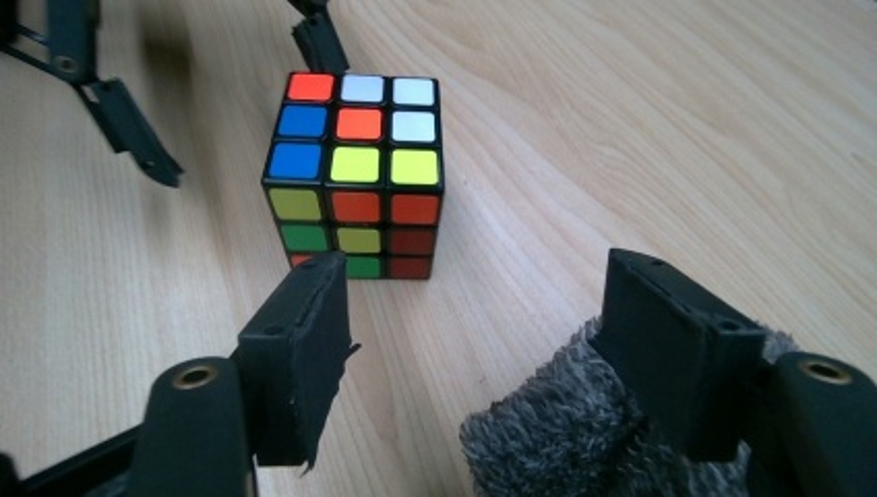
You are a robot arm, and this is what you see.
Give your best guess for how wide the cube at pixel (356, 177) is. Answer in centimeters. about 5.6 cm
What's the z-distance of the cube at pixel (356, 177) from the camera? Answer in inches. about 5.5 in
